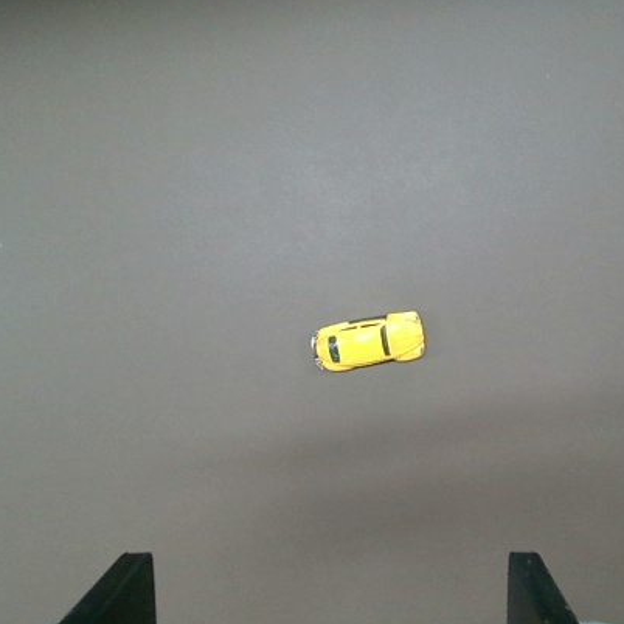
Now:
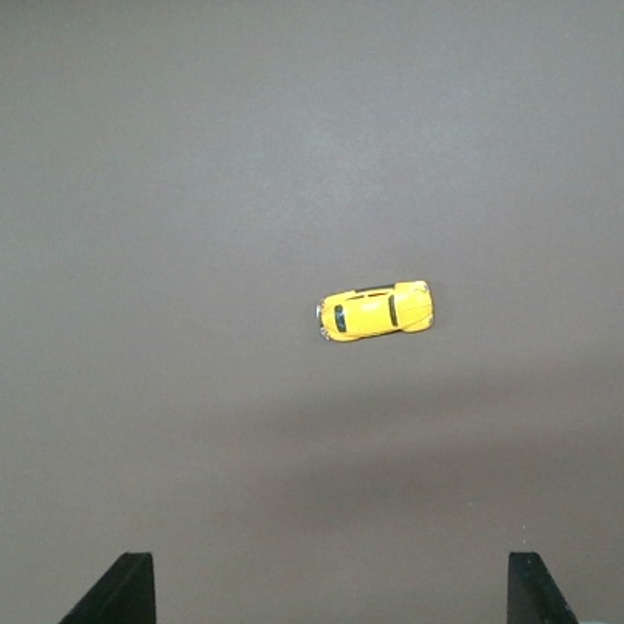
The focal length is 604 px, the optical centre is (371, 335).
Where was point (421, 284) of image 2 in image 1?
[412, 315]
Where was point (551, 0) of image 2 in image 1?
[531, 43]
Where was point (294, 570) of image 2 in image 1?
[293, 600]
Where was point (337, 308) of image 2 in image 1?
[331, 339]
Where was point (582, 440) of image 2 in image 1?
[576, 465]
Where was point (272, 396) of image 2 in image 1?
[269, 427]
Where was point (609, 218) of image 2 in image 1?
[593, 247]
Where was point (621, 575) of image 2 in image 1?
[620, 600]
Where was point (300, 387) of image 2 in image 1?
[296, 417]
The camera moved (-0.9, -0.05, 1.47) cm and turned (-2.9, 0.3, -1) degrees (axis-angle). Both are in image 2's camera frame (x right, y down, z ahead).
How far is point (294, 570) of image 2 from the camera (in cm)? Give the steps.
In image 1: (293, 600)
Lens distortion: small
Corrected for the turn = (293, 600) rotated by (2.9, -0.3, 1) degrees = (287, 563)
Disparity in x = 287 - 294 = -7 px, too small to triangulate
Depth by eye ≈ 62.7 cm
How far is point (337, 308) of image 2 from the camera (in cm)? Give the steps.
In image 1: (331, 339)
Lens distortion: small
Corrected for the turn = (331, 339) rotated by (2.9, -0.3, 1) degrees = (328, 308)
Disparity in x = 328 - 337 = -9 px, too small to triangulate
Depth by eye ≈ 56.7 cm
